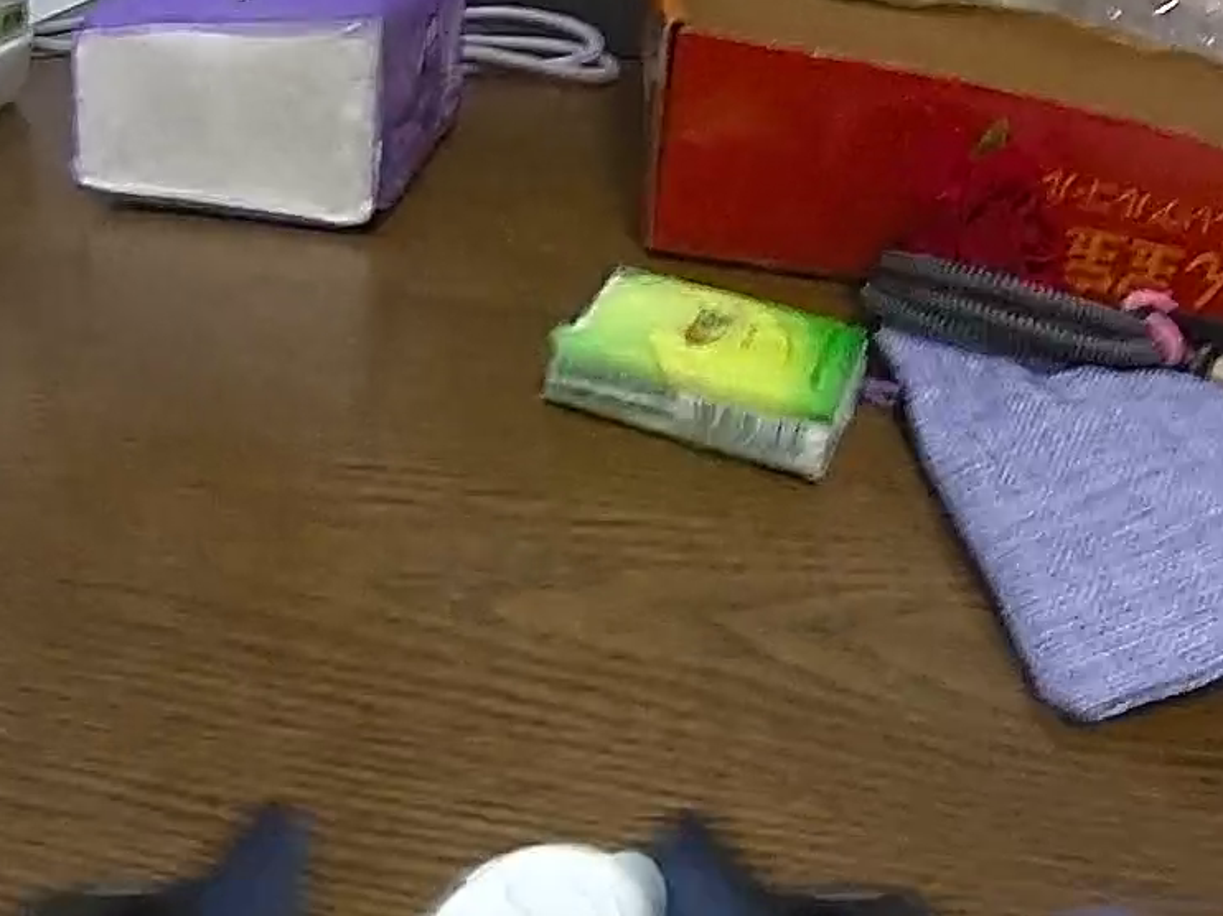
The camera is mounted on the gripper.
Prompt: The purple cloth pouch at (x=1154, y=519) stays put; if you carried the tissue box at (x=272, y=91) there, would you move it right or left across the image?
Response: Right

Prompt: Given that the green tissue pack at (x=709, y=371) won't move, must the tissue box at (x=272, y=91) go left or right to reach it?
Response: Right

Prompt: Would you say the tissue box at (x=272, y=91) is farther from the viewer than the purple cloth pouch at (x=1154, y=519), or closer to the viewer?
Response: Farther

Prompt: With respect to the picture, does the green tissue pack at (x=709, y=371) head down or up to reach the tissue box at (x=272, y=91)?
Response: Up

Prompt: Regarding the picture, is the purple cloth pouch at (x=1154, y=519) down or up from the green tissue pack at (x=709, y=371)?
Response: Down

